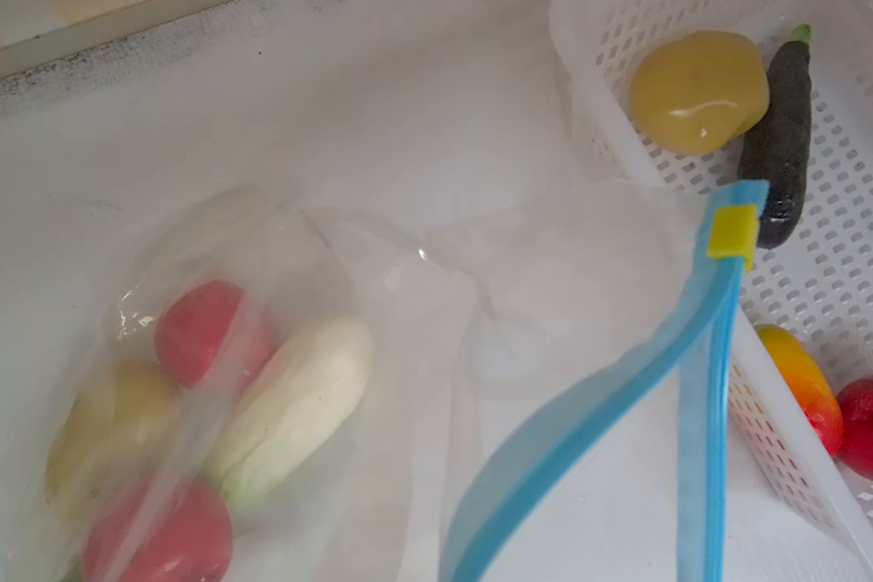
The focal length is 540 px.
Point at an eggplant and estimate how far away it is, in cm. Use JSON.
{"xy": [778, 134], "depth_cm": 33.6}
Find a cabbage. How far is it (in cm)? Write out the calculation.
Pixel: (293, 410)
Endpoints: (219, 490), (365, 324)
Size in pixels = sqrt((365 - 219)**2 + (490 - 324)**2) = 221 px
True size ~ 11.4 cm
Depth = focal length * true size / size in pixels = 540 * 11.4 / 221 = 27.9 cm
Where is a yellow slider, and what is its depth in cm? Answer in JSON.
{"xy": [734, 235], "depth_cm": 12.8}
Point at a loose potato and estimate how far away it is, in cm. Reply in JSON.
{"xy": [699, 88], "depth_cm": 31.9}
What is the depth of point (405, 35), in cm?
37.8
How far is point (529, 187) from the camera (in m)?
0.364
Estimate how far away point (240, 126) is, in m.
0.359
